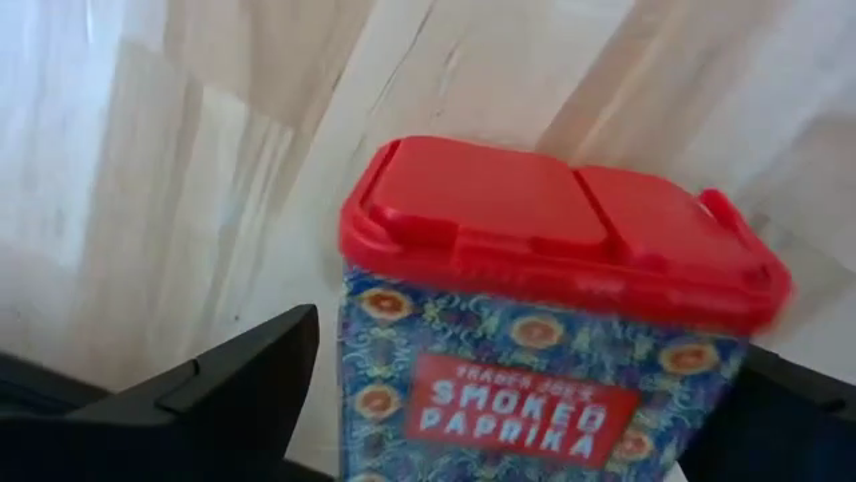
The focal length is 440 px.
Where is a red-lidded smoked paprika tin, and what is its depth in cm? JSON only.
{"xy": [555, 315], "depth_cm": 6.2}
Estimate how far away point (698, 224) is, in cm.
7.4
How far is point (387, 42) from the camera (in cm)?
9.1
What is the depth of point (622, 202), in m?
0.08
